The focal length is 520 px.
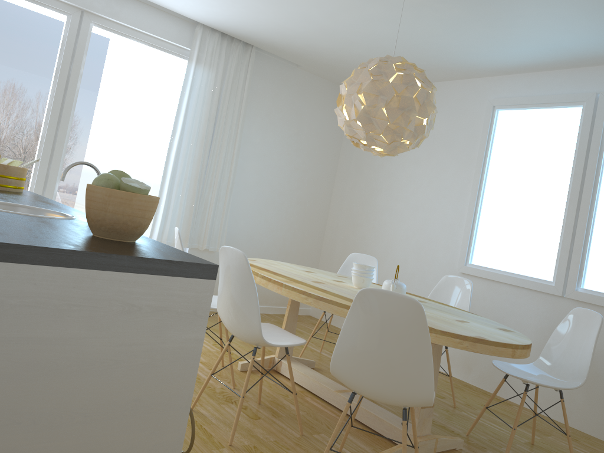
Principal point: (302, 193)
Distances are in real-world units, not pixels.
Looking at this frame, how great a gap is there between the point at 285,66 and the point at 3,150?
2822 millimetres

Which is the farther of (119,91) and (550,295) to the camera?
(119,91)

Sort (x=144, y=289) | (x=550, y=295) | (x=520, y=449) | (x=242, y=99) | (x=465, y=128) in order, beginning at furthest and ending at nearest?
(x=242, y=99), (x=465, y=128), (x=550, y=295), (x=520, y=449), (x=144, y=289)

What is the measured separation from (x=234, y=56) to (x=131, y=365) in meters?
4.29

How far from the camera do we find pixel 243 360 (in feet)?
12.6

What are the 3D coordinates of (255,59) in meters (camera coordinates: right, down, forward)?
(-0.48, -1.38, 5.36)

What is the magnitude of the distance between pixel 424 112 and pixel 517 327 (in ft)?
7.03

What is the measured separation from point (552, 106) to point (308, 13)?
6.94 feet

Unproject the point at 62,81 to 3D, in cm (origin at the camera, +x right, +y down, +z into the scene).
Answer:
(-198, -93, 431)

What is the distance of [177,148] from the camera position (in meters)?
4.83

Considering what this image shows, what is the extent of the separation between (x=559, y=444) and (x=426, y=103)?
92.0 inches

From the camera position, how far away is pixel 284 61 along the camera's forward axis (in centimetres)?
557

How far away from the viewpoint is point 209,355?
3.77m

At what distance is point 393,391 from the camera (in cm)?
205

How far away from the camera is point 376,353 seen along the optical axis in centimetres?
205

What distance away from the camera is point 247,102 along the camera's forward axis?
208 inches

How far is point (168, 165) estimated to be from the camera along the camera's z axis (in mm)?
4841

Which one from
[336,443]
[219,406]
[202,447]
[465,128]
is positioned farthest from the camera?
[465,128]

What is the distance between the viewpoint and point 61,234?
4.50 feet

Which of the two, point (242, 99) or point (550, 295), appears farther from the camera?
point (242, 99)

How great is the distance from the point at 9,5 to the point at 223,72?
186 centimetres

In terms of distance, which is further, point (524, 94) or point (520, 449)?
point (524, 94)

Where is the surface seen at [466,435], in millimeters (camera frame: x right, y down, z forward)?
(999, 1472, 3175)
